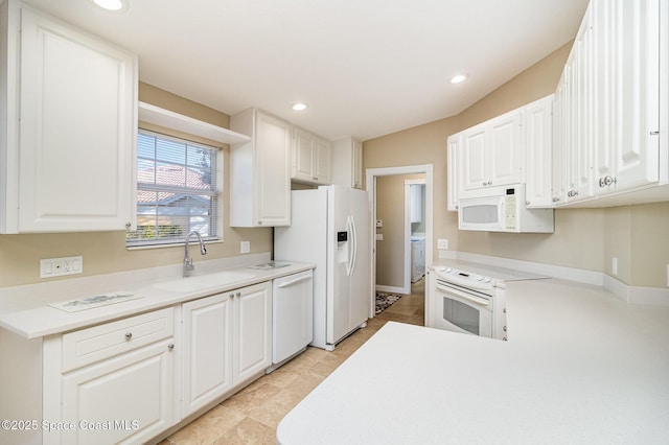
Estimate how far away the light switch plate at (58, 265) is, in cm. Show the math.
Opposite edges: (39, 268), (82, 264)
Real span ≈ 26.0 cm
Apparent span = √((82 - 39)² + (268 - 264)²) = 43 px
Focal length ≈ 290 px
Distance = focal length · real span / apparent span = 290 · 26.0 / 43 = 175.3 cm
